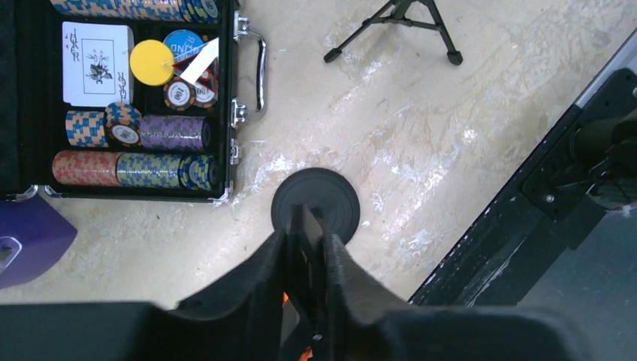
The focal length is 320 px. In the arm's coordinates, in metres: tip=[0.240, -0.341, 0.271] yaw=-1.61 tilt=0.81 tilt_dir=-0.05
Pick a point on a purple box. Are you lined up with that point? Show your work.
Purple box: pixel (23, 237)
Going straight down, the gripper lands at: (306, 236)
Offset right in the image: about -0.304 m
Offset up in the image: about -0.042 m
Image right, in the arm's axes = (cos(yaw), sin(yaw)) = (cos(-1.61), sin(-1.61)) = (-0.039, -0.999)
Image up, in the arm's axes = (-sin(yaw), cos(yaw)) = (0.999, -0.039)
Move = offset right * image right + offset up * image up = -0.304 * (-0.039, -0.999) + (-0.042) * (0.999, -0.039) = (-0.030, 0.305) m
New position = tip + move = (0.240, -0.341) + (-0.030, 0.305) = (0.210, -0.036) m
Length of the move = sqrt((-0.030)^2 + 0.305^2) = 0.306 m
Lined up (within 0.02 m)? 0.306 >= 0.02, so no
